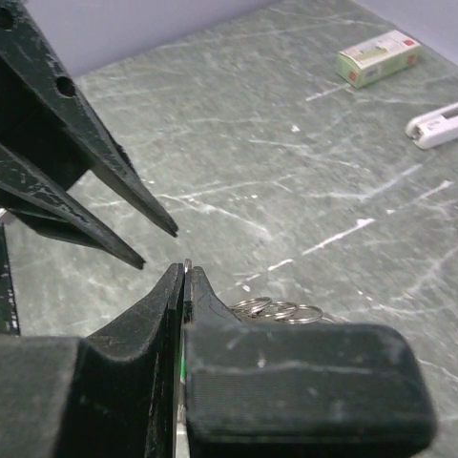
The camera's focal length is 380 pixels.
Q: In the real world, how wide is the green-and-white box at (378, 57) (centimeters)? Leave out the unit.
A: 6.1
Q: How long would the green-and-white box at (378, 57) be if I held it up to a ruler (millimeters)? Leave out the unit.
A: 120
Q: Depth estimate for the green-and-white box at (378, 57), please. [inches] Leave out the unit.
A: 21.9
